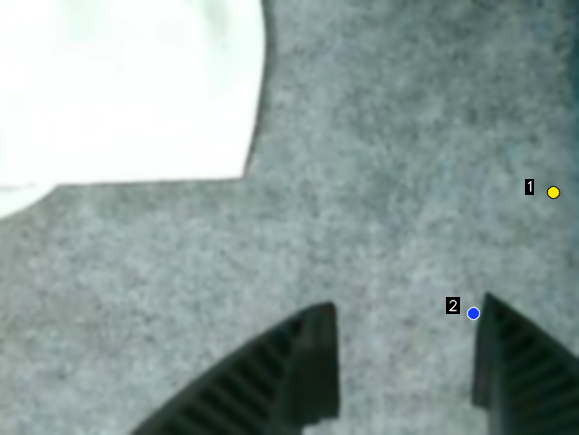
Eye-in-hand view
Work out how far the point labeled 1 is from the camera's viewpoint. 0.193 metres.
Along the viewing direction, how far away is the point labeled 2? 0.205 metres.
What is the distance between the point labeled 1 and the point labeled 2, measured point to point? 0.041 metres.
